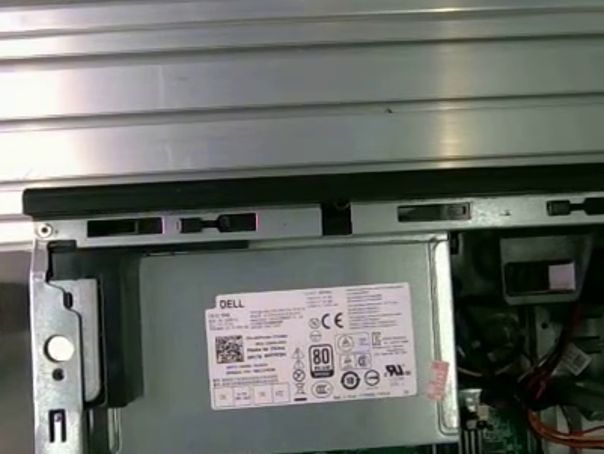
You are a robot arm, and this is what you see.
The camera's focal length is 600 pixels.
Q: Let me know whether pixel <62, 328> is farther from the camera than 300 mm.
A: No.
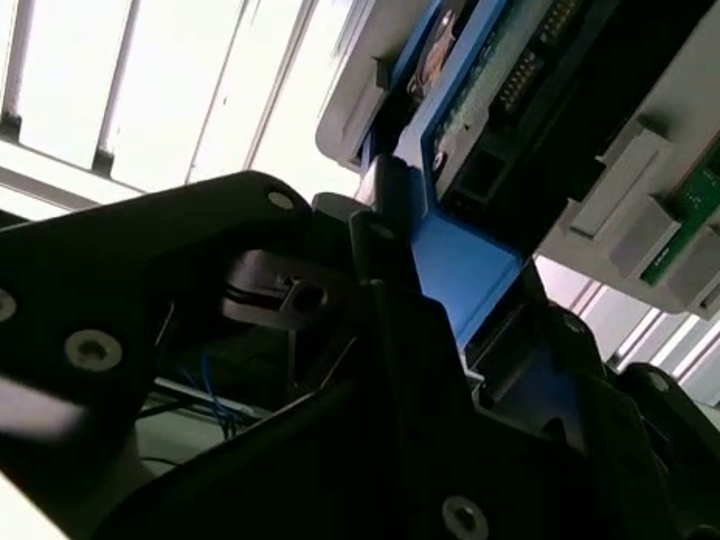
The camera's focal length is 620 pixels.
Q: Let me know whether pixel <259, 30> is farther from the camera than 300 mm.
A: No.
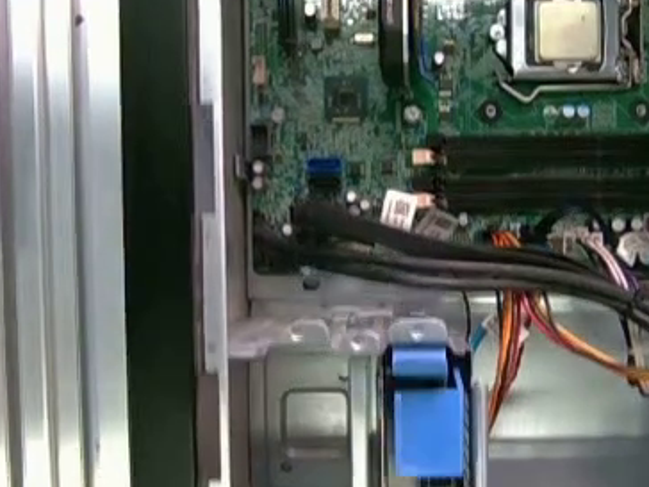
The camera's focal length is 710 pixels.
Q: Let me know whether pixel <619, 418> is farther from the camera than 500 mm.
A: No.
